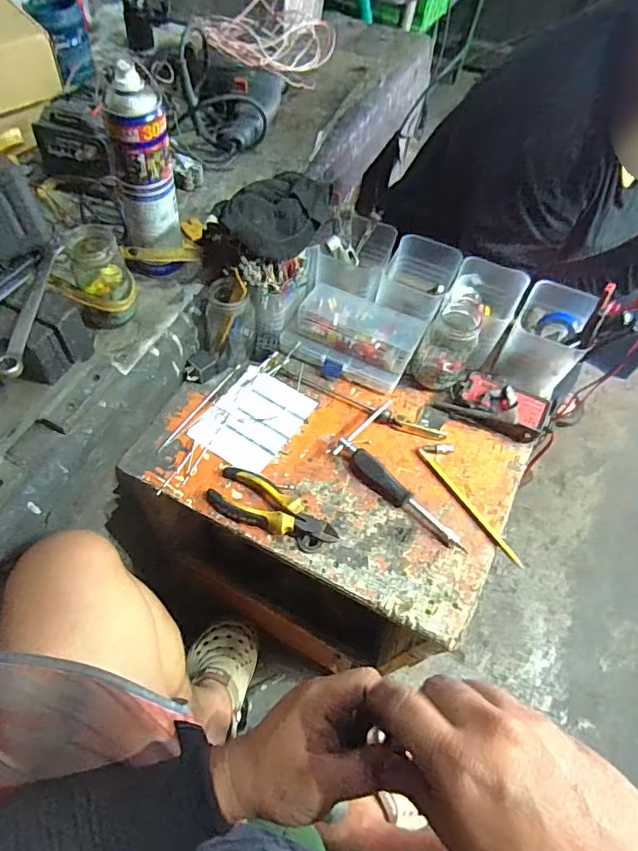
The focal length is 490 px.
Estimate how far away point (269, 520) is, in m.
0.55
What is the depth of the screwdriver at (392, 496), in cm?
57.1
